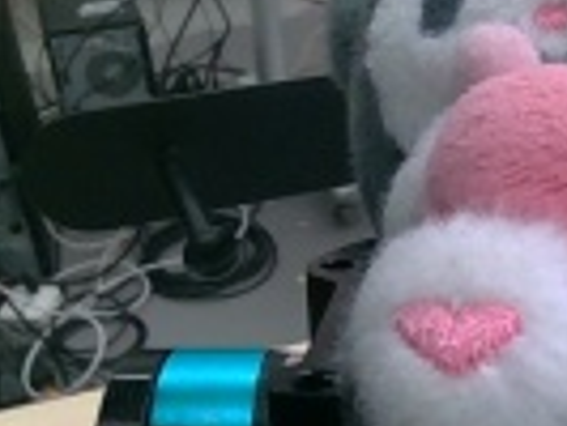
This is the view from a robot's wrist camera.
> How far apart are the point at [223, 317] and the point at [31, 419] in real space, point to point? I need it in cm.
About 108.2 centimeters
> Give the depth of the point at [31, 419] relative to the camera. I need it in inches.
About 16.4 inches
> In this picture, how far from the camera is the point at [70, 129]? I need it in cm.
About 18.0 centimeters
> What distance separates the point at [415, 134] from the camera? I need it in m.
About 0.092 meters
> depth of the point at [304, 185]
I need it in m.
About 0.195 meters
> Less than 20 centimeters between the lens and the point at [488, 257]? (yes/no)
Yes
